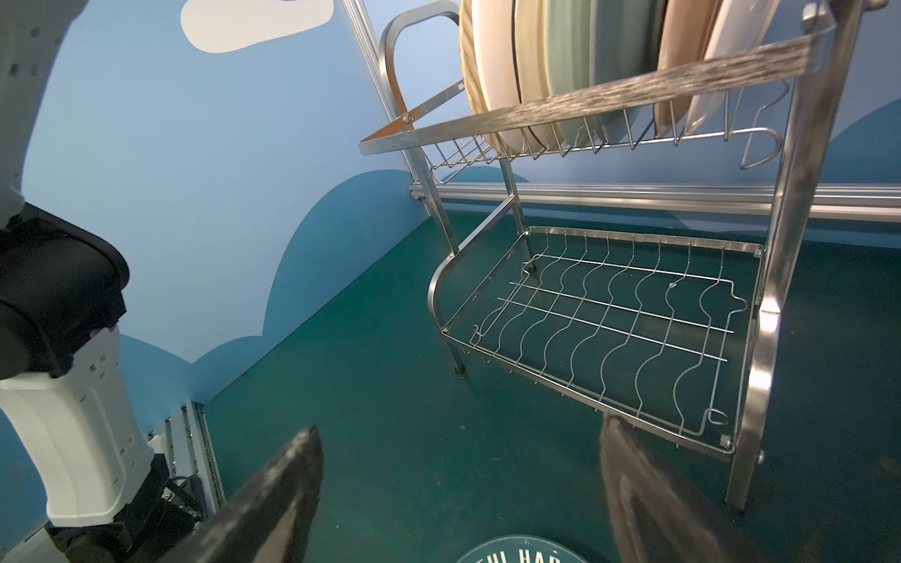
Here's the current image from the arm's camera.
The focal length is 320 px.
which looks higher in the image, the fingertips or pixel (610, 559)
the fingertips

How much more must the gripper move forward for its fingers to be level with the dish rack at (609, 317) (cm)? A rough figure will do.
~30cm

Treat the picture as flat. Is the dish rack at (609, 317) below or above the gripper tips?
above

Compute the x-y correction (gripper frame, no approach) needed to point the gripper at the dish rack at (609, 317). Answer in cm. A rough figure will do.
23cm right, then 19cm down

